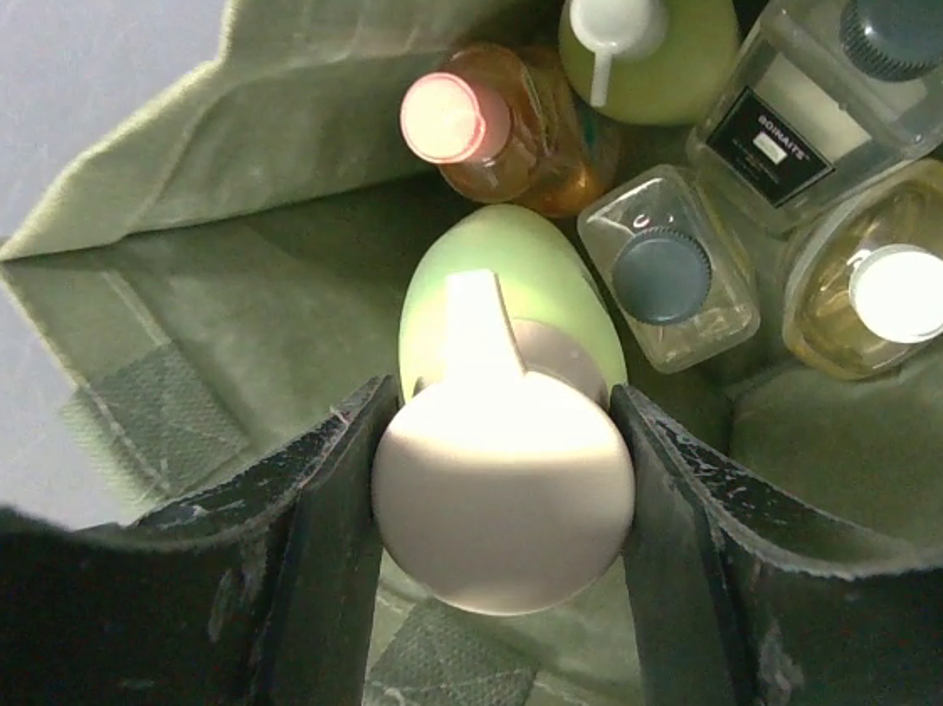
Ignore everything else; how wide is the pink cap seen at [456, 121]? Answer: 2.9 centimeters
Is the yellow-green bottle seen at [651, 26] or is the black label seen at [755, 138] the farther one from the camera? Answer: The black label
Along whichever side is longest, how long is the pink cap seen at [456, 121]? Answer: 4.2 centimeters
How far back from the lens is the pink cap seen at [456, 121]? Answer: 22.9 centimeters
